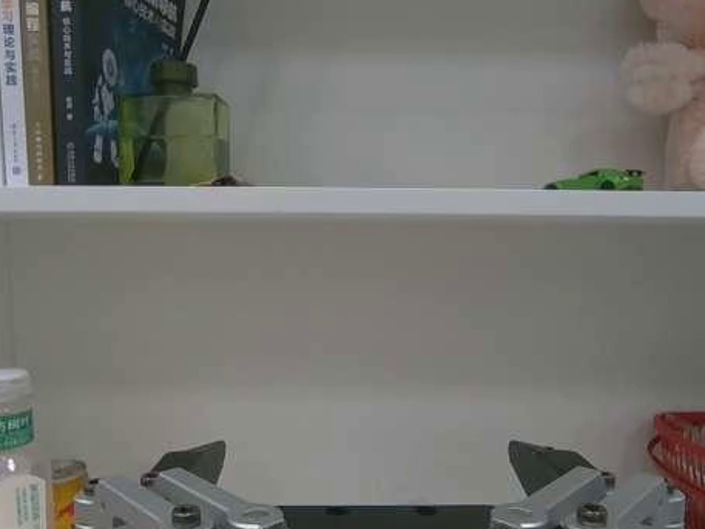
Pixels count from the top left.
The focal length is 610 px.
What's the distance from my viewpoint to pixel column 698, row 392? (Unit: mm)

about 706 mm

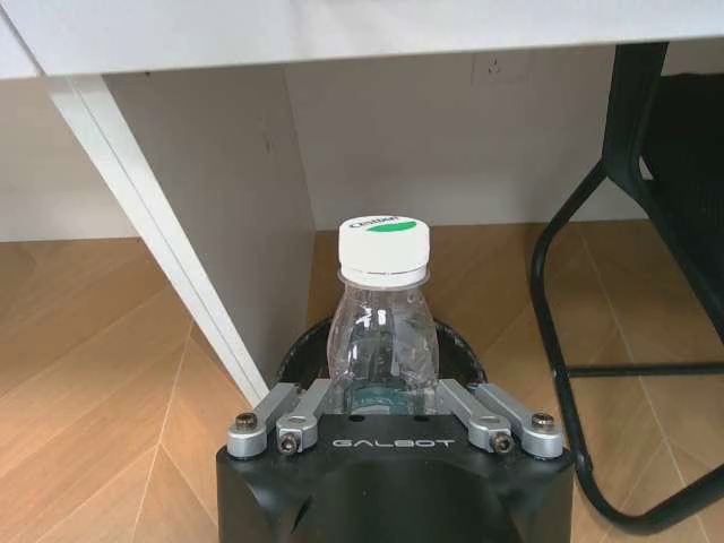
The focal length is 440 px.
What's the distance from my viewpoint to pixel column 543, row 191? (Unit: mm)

about 962 mm

